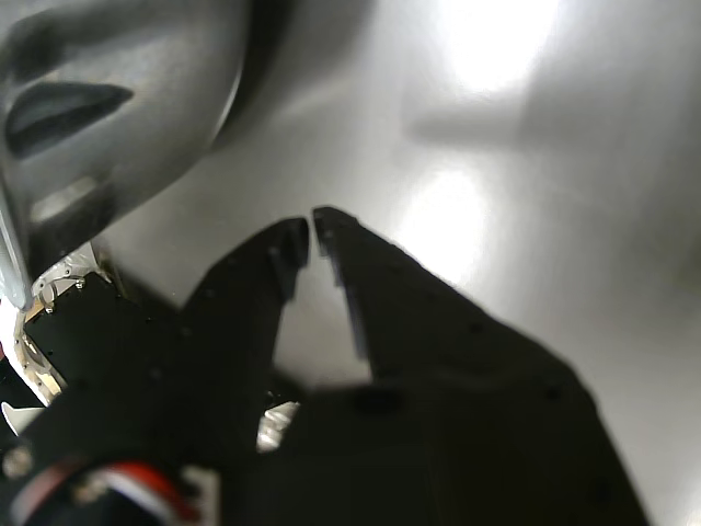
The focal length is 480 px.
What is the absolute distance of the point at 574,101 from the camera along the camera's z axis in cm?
10.0

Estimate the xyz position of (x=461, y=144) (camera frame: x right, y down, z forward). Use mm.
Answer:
(35, -35, 127)

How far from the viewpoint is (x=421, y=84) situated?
12.4 centimetres

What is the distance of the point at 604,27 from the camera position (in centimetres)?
8.3

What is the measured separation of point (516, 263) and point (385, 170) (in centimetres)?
5.1

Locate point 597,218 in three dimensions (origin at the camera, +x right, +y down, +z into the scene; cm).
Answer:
(7.1, -1.3, 11.3)

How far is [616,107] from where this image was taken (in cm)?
9.3

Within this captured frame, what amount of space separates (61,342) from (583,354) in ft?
0.956

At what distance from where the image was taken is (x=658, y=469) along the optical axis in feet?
0.459

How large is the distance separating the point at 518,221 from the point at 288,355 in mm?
150

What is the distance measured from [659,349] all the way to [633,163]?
62 mm

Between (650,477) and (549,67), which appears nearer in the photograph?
(549,67)

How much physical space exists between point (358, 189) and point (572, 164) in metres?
0.074

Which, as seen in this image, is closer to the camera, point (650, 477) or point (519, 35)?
point (519, 35)

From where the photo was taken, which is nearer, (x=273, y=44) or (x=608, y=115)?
(x=608, y=115)

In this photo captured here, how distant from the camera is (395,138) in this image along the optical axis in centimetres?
13.9

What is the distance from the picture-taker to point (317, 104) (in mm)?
149

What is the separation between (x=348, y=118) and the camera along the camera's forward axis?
145 mm

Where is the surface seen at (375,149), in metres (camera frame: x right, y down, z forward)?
(0.011, -0.037, 0.146)

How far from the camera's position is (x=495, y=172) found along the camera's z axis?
12.6cm

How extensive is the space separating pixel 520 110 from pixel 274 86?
85 mm
